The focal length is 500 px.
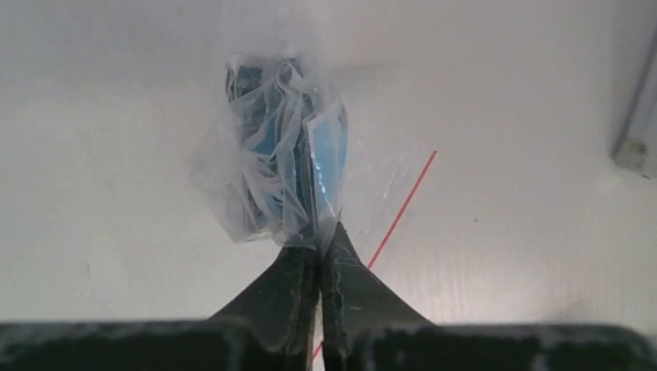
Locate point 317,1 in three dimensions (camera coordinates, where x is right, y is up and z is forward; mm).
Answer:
(-4, 65, 175)

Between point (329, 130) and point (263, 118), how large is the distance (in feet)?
0.056

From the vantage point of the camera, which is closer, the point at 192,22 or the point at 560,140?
the point at 192,22

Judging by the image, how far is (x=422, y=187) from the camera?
8.25 inches

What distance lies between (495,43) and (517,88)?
0.88 inches

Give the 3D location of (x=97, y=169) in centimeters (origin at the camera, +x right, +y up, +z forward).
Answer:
(-8.0, 0.6, 17.1)

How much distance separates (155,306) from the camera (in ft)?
0.631

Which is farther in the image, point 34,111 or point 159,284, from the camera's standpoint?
point 159,284

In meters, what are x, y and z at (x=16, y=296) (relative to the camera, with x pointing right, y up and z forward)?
(-0.111, -0.039, 0.177)

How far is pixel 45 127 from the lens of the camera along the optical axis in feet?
0.534

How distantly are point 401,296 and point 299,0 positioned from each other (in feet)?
0.433

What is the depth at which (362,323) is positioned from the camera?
76mm

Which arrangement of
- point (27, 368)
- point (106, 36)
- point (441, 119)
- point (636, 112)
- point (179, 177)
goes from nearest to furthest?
1. point (27, 368)
2. point (106, 36)
3. point (179, 177)
4. point (441, 119)
5. point (636, 112)

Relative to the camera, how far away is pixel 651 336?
280 millimetres

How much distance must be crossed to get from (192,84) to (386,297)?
11.5 cm

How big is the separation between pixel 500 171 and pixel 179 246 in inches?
5.41

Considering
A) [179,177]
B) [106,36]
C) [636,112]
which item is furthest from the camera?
[636,112]

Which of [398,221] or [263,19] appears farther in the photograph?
[398,221]

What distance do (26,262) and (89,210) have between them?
2.9 cm

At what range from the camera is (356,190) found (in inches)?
7.91

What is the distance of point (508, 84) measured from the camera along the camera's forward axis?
0.206 m

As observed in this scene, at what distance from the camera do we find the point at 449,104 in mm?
201

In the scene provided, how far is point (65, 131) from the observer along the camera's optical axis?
6.48 inches
